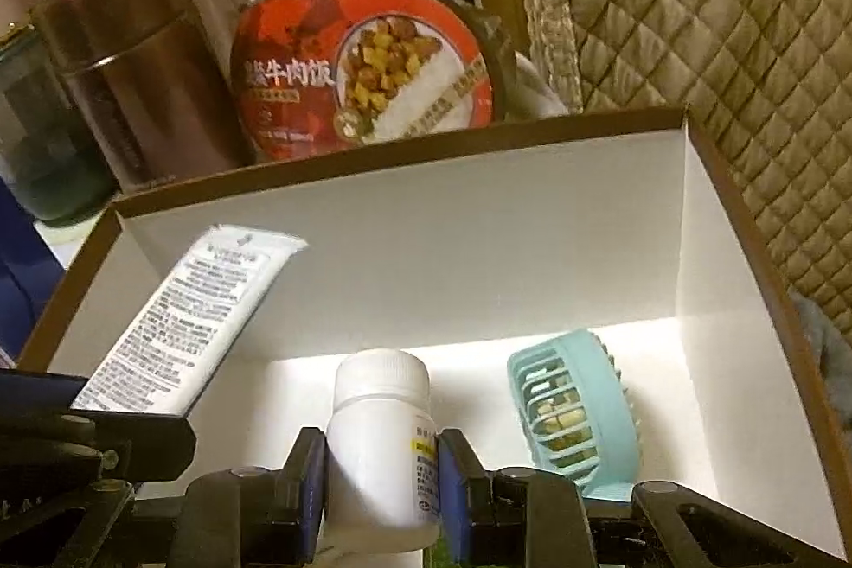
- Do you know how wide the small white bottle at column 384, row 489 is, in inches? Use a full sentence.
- To fit around the small white bottle at column 384, row 489, the fingers should spread 0.9 in.
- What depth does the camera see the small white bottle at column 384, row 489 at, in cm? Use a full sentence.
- Relative to the camera, the small white bottle at column 384, row 489 sits at a depth of 12.2 cm.
